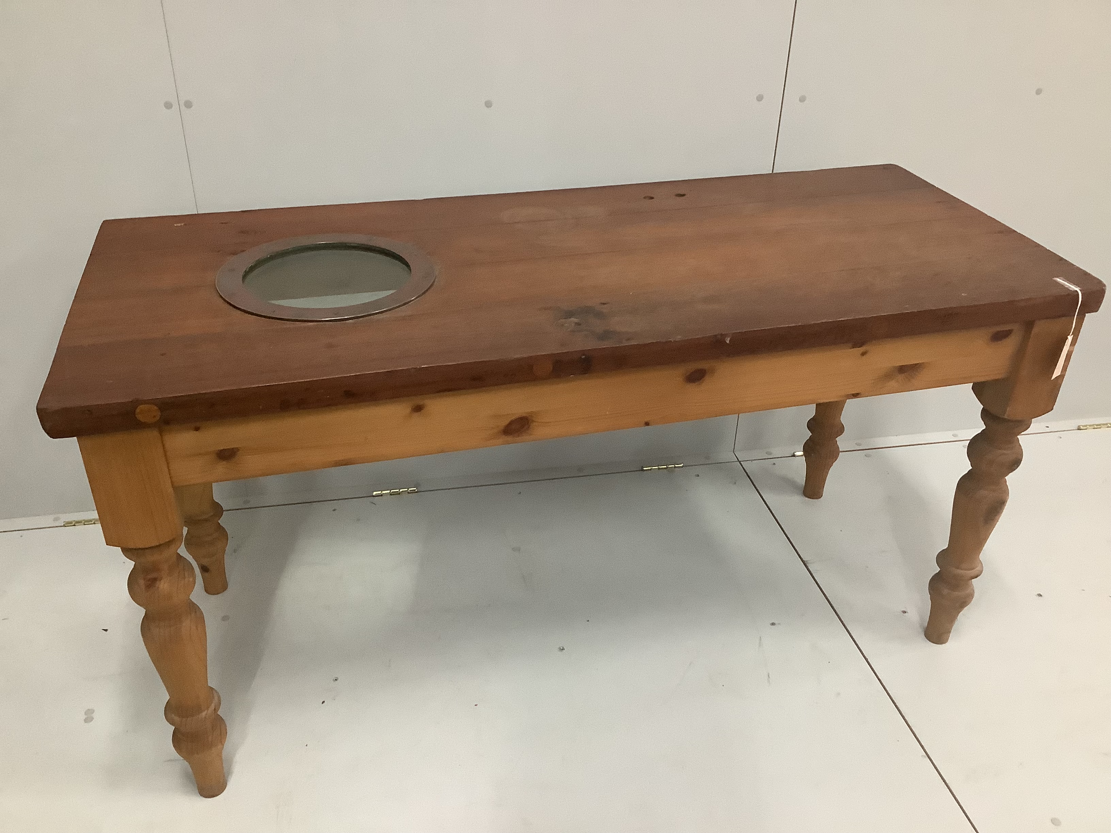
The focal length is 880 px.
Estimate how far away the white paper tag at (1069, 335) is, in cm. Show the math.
Edges: (1059, 277), (1057, 377)
True size ≈ 13.9 cm
Size in the image = √((1059 - 1057)² + (377 - 277)²) = 100 px
Depth = focal length × true size / size in the image = 880 × 13.9 / 100 = 122.3 cm
